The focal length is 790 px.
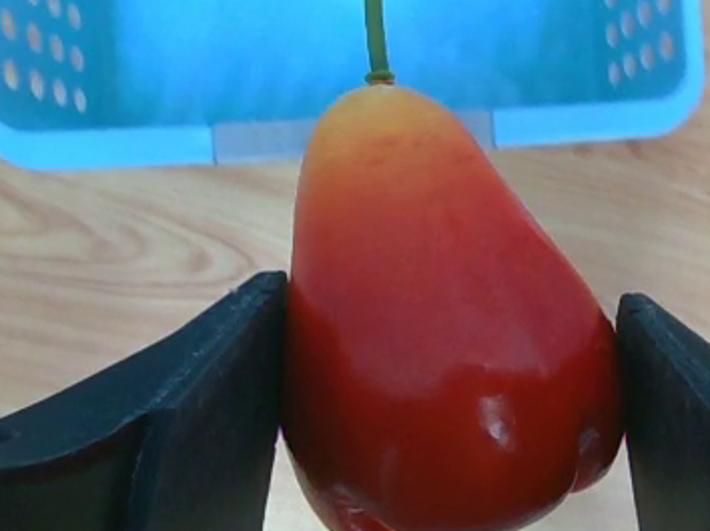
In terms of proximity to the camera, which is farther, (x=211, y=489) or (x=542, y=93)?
(x=542, y=93)

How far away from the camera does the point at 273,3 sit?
30.7cm

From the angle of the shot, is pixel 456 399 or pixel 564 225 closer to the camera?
pixel 456 399

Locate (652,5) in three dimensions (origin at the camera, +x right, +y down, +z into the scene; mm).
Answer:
(98, -86, 243)

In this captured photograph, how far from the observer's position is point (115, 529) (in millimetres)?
79

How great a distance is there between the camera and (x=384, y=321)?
0.119 meters

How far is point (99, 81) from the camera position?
302 millimetres

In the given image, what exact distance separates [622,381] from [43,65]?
0.210 meters

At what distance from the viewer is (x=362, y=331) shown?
12.1cm

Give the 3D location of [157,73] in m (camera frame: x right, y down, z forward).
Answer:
(-0.076, -0.075, 0.309)

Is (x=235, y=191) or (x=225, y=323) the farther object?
(x=235, y=191)

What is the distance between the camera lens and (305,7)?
30.6 centimetres

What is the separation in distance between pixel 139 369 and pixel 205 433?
0.039ft

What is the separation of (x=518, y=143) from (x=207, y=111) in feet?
0.450

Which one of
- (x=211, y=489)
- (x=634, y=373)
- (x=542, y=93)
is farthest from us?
(x=542, y=93)

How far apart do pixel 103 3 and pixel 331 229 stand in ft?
0.714

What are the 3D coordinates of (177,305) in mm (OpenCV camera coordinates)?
(-67, 15, 314)

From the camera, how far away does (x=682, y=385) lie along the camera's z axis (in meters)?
0.101

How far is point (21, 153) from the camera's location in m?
0.226

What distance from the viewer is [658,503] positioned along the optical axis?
4.48 inches

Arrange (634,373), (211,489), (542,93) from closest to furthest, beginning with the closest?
(211,489) < (634,373) < (542,93)

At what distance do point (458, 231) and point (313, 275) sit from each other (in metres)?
0.025

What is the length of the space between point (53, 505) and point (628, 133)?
0.195 metres
